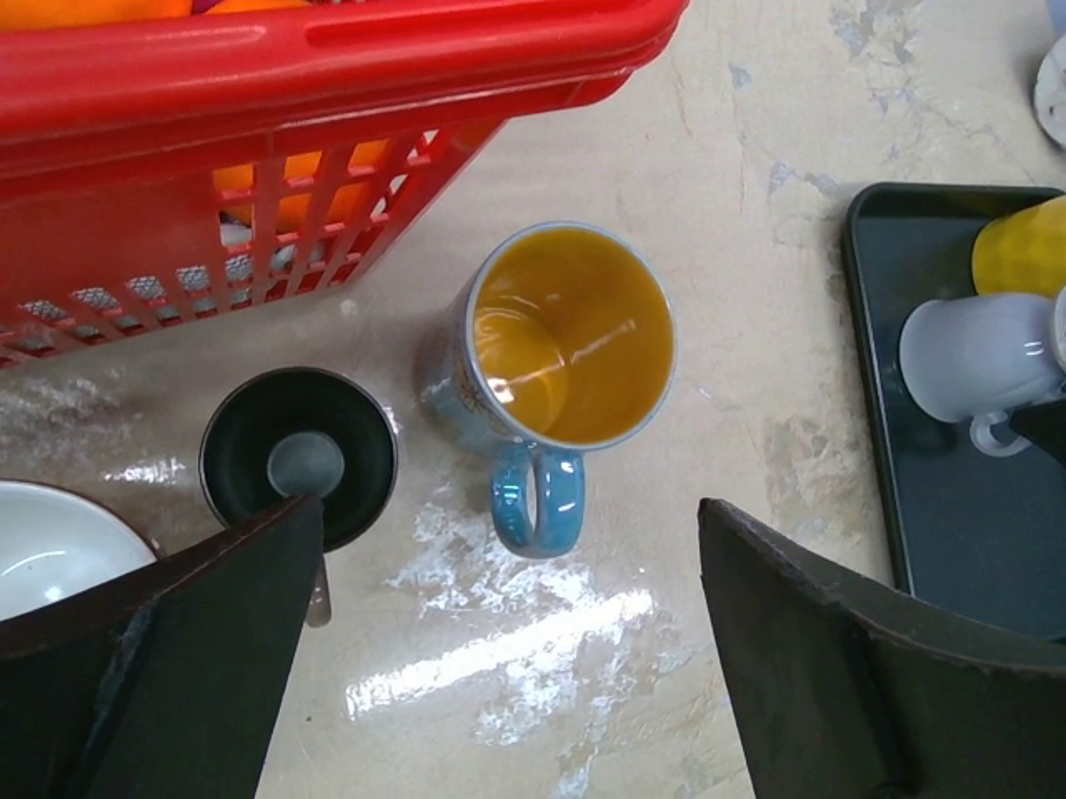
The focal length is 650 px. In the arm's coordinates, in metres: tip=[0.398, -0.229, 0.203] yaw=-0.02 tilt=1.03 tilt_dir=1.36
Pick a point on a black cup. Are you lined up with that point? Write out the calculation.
Black cup: at (300, 453)
Where the gripper would land if lowered vertically: (405, 510)
Offset right in the image ≈ -0.052 m
Offset up in the image ≈ 0.026 m
Image right, in the arm's axes = (cos(yaw), sin(yaw)) = (cos(-0.02), sin(-0.02)) = (1.000, -0.020)
Image up, in the arm's axes = (-sin(yaw), cos(yaw)) = (0.020, 1.000)
Move = offset right × image right + offset up × image up = -0.052 × (1.000, -0.020) + 0.026 × (0.020, 1.000) = (-0.051, 0.027) m
New position = tip + move = (0.398, -0.229) + (-0.051, 0.027) = (0.347, -0.202) m
Length of the move = √((-0.051)² + 0.027²) = 0.058 m
Lined up (within 0.02 m)? 0.058 ≥ 0.02, so no
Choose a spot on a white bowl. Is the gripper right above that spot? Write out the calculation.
White bowl: at (50, 550)
Where the gripper would land if lowered vertically: (405, 510)
Offset right in the image ≈ -0.145 m
Offset up in the image ≈ -0.017 m
Image right, in the arm's axes = (cos(yaw), sin(yaw)) = (cos(-0.02), sin(-0.02)) = (1.000, -0.020)
Image up, in the arm's axes = (-sin(yaw), cos(yaw)) = (0.020, 1.000)
Move = offset right × image right + offset up × image up = -0.145 × (1.000, -0.020) + (-0.017) × (0.020, 1.000) = (-0.145, -0.014) m
New position = tip + move = (0.398, -0.229) + (-0.145, -0.014) = (0.253, -0.243) m
Length of the move = √((-0.145)² + (-0.014)²) = 0.146 m
Lined up (within 0.02 m)? 0.146 ≥ 0.02, so no
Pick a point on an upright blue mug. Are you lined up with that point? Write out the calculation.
Upright blue mug: at (567, 358)
Where the gripper would land if lowered vertically: (405, 510)
Offset right in the image ≈ 0.078 m
Offset up in the image ≈ 0.079 m
Image right, in the arm's axes = (cos(yaw), sin(yaw)) = (cos(-0.02), sin(-0.02)) = (1.000, -0.020)
Image up, in the arm's axes = (-sin(yaw), cos(yaw)) = (0.020, 1.000)
Move = offset right × image right + offset up × image up = 0.078 × (1.000, -0.020) + 0.079 × (0.020, 1.000) = (0.080, 0.077) m
New position = tip + move = (0.398, -0.229) + (0.080, 0.077) = (0.478, -0.152) m
Length of the move = √(0.080² + 0.077²) = 0.111 m
Lined up (within 0.02 m)? 0.111 ≥ 0.02, so no
